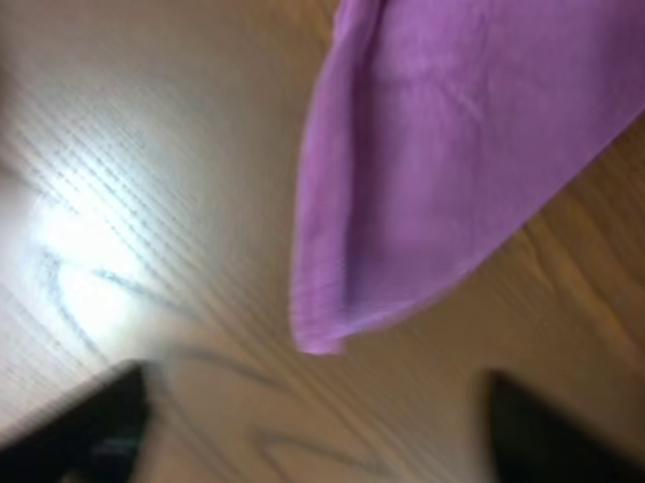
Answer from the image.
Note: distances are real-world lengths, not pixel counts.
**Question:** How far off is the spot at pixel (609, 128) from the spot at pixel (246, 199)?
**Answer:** It's about 233 mm.

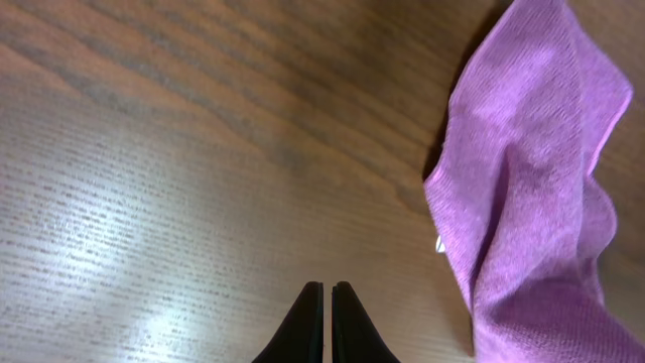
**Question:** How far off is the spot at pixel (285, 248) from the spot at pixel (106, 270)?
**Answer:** It's about 91 mm.

